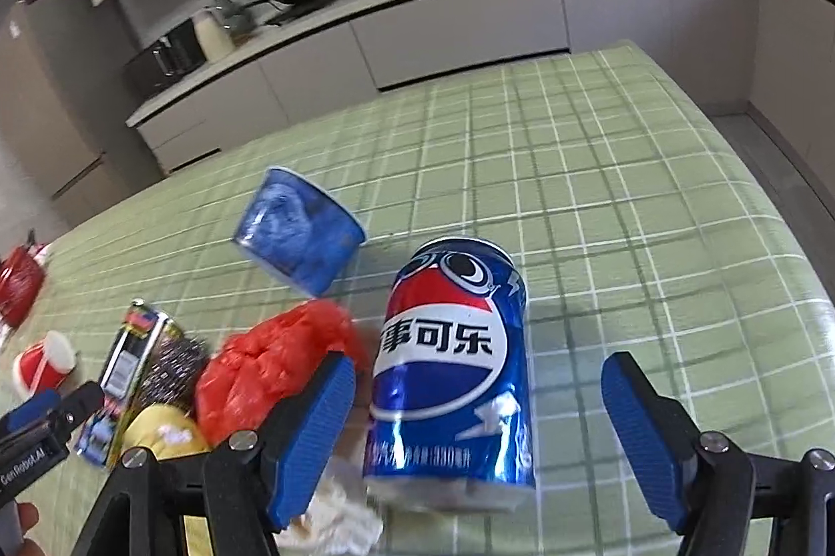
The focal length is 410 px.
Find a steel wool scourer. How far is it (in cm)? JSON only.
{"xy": [171, 362], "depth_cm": 19.3}
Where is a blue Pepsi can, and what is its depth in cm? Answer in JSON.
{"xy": [452, 369], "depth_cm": 13.4}
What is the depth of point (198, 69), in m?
1.462
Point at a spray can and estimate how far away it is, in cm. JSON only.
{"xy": [133, 357], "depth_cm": 20.0}
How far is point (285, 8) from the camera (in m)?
1.516
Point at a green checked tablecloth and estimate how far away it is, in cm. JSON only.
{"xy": [639, 225], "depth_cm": 24.0}
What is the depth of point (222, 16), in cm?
130.8
